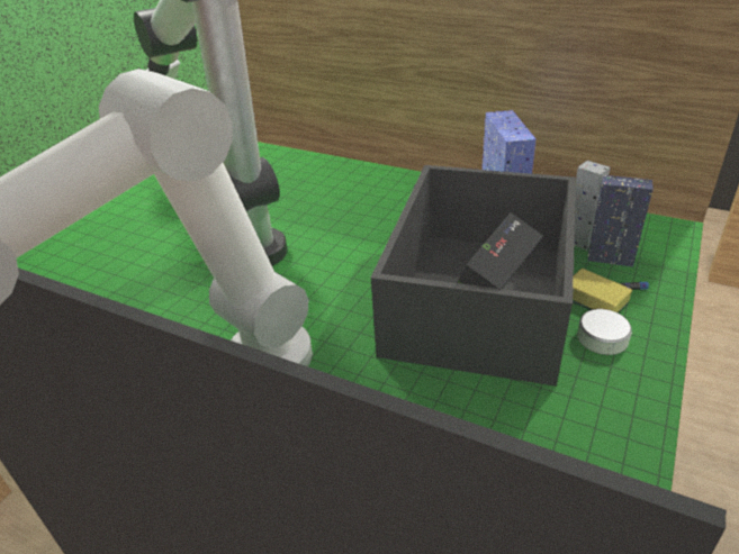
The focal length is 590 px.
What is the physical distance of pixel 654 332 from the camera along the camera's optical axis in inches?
40.24

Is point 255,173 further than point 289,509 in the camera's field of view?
Yes

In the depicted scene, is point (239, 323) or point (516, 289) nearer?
point (239, 323)

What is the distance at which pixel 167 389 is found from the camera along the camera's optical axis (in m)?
0.844

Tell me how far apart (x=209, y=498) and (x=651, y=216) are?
1093 millimetres

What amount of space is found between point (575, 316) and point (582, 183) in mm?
281

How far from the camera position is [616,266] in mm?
1181

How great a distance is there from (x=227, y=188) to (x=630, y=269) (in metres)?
0.818

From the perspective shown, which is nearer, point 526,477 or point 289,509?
point 526,477

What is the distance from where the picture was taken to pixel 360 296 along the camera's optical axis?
115.2 centimetres

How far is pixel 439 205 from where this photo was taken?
1249 mm

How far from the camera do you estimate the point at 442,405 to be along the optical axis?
36.16 inches

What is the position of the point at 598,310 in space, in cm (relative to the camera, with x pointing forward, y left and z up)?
(102.3, -40.2, -5.9)

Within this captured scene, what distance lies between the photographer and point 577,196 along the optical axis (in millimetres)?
1188

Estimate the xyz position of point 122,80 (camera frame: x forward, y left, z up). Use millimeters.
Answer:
(704, 289, 231)

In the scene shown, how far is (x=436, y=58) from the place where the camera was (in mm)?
1520

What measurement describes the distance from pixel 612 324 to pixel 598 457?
0.852 feet
